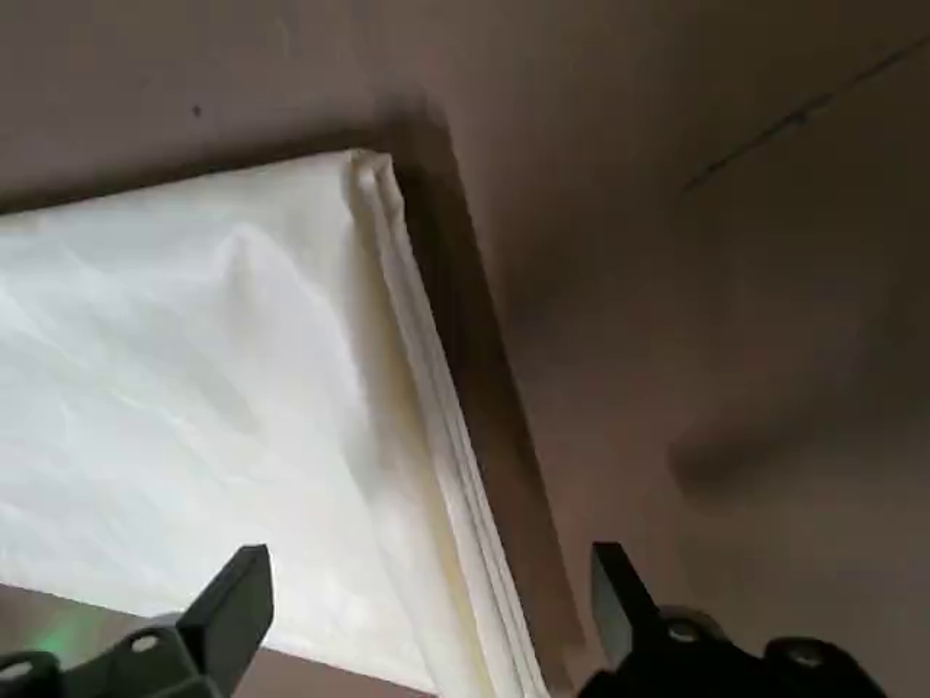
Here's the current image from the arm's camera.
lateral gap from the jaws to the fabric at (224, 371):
2.6 in to the left.
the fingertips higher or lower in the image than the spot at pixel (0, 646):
Higher.
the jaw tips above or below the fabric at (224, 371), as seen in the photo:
Below.
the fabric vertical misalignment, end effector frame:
1.8 in up.
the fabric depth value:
6.9 in.
